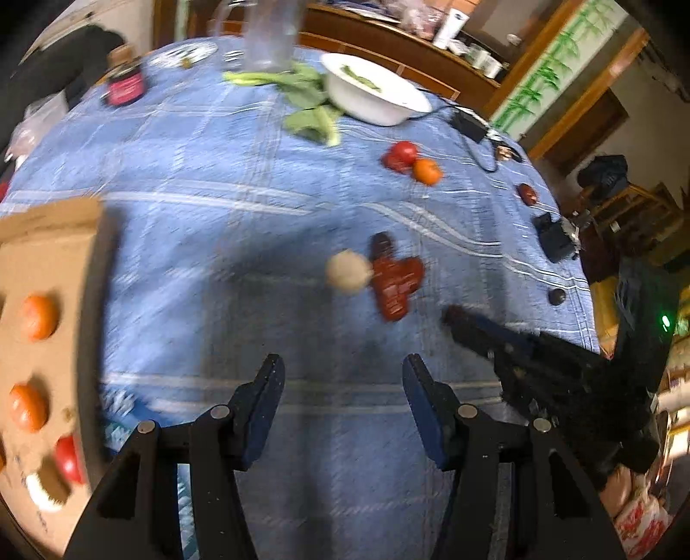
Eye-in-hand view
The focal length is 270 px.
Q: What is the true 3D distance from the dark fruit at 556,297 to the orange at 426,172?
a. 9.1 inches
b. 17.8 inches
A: a. 9.1 inches
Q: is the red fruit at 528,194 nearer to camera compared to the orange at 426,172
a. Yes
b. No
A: b. No
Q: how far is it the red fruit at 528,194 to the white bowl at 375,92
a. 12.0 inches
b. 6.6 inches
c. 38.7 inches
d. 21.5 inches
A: a. 12.0 inches
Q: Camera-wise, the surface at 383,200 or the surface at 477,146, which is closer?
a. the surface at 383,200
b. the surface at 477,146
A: a. the surface at 383,200
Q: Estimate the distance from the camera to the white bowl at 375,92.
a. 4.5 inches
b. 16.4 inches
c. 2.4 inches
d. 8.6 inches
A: d. 8.6 inches
